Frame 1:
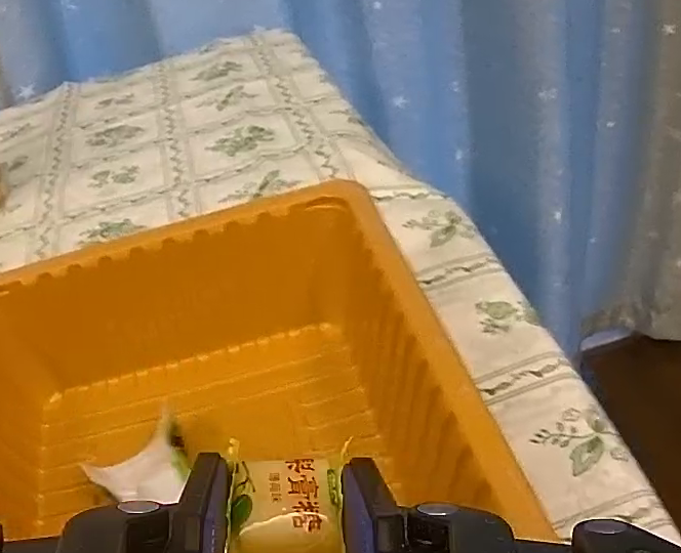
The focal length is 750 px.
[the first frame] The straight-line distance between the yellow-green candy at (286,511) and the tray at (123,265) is 10.2 in.
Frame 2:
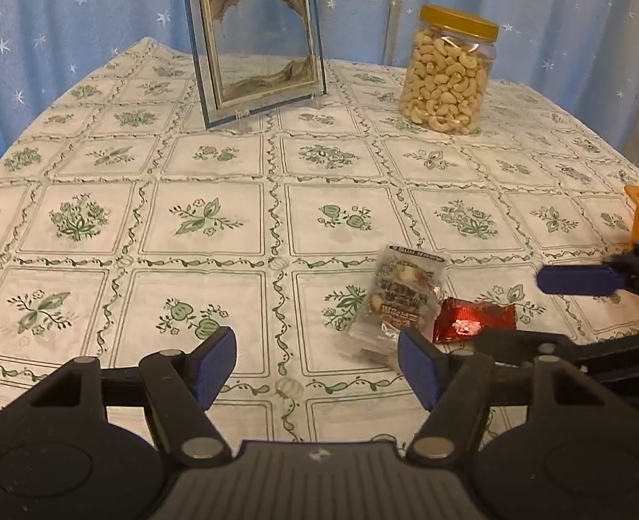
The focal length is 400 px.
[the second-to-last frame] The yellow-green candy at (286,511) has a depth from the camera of 5.1 in.
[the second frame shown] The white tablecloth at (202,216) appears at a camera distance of 10.7 in.
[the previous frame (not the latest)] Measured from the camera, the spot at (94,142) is 24.9 in away.
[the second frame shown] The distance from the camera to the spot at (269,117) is 15.7 in.
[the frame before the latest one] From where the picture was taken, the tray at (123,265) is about 14.4 in away.
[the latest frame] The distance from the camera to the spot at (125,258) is 9.2 in.
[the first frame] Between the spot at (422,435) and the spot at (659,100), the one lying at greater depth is the spot at (659,100).
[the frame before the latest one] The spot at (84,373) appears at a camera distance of 14.9 in.
